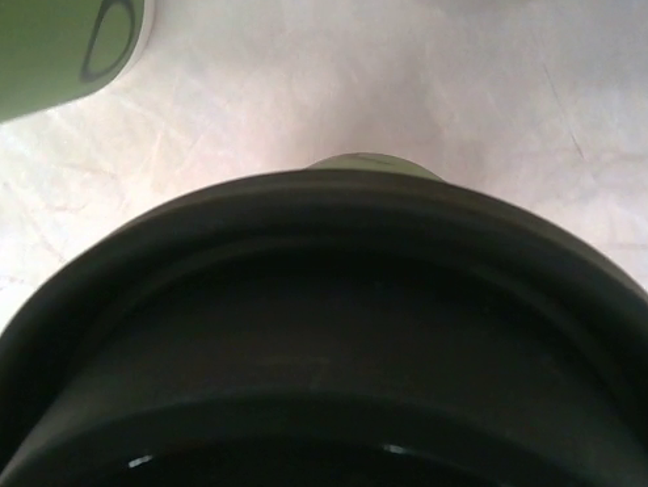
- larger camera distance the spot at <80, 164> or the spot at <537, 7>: the spot at <80, 164>
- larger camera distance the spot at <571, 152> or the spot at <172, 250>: the spot at <571, 152>
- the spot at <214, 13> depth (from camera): 0.17 meters
